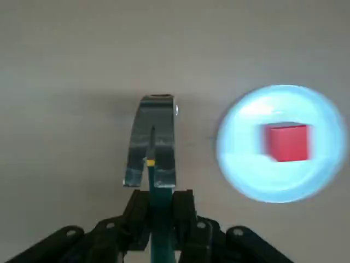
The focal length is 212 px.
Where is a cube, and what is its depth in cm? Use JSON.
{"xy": [288, 142], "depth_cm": 28.7}
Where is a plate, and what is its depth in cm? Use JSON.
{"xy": [246, 175], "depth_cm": 34.2}
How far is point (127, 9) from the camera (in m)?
0.32
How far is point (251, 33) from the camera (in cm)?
31.7
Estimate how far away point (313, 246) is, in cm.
35.9
